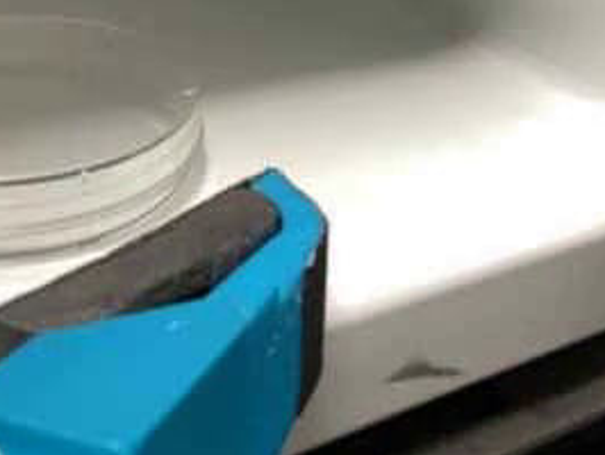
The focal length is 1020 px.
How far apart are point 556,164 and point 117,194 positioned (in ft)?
0.388

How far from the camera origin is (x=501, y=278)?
9.32 inches

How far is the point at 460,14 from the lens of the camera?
13.71 inches

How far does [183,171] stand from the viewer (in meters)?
0.245

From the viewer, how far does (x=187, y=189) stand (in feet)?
0.821

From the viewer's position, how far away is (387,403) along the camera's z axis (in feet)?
0.772

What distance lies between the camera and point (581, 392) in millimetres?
269

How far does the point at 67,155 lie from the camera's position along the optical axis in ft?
0.826

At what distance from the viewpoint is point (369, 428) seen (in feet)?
0.819

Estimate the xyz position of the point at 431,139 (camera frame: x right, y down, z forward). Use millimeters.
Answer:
(35, -24, 282)

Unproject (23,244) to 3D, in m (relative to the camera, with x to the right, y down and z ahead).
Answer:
(-0.059, 0.004, 0.218)

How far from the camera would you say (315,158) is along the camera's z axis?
268mm

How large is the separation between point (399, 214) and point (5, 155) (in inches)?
3.84

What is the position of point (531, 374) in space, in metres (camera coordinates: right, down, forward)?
(0.058, 0.036, 0.270)
